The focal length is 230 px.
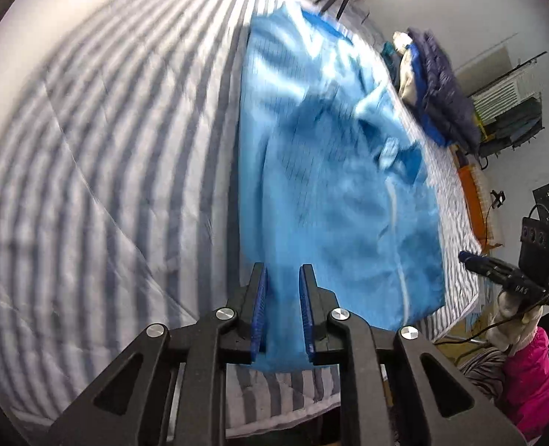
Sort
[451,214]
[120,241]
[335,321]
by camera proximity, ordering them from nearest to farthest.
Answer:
1. [335,321]
2. [120,241]
3. [451,214]

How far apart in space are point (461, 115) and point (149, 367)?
28.17 inches

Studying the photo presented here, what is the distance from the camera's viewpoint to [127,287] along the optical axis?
0.411 feet

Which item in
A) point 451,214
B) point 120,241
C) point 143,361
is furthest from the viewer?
point 451,214

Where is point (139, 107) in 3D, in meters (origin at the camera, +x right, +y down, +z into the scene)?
(-0.119, -0.099, 0.155)

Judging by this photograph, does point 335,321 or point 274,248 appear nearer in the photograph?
point 335,321

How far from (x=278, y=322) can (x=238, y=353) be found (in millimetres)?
64

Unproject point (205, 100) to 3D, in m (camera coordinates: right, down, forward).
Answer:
(-0.067, -0.116, 0.188)

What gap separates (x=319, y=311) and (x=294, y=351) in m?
0.06

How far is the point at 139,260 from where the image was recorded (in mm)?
134

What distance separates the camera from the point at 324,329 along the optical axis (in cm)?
7.2

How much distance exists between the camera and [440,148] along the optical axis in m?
0.53

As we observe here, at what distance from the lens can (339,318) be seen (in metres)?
0.07

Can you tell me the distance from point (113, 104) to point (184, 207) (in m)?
0.12

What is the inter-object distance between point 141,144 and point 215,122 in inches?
2.75

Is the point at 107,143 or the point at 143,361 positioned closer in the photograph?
the point at 143,361

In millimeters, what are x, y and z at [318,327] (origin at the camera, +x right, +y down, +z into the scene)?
(15, 36, 72)

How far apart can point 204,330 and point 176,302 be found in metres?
0.09

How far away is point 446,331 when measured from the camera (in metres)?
0.30

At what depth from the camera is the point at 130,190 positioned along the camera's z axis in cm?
14.1

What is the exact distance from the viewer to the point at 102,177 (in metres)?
0.13

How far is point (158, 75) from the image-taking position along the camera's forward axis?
0.17m
